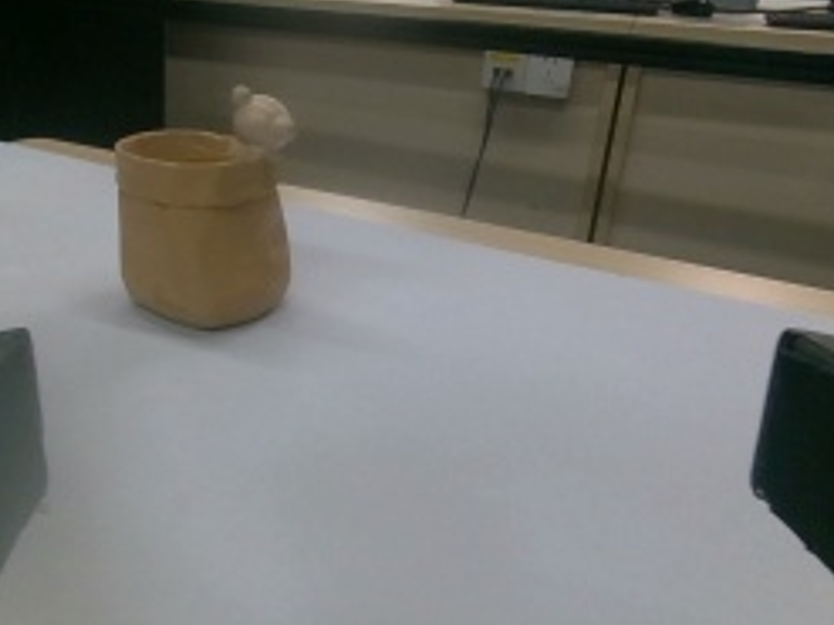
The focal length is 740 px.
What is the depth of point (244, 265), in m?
0.337
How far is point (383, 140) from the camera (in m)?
1.605
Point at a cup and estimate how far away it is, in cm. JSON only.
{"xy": [197, 204], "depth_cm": 32.0}
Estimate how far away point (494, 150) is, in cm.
150.9
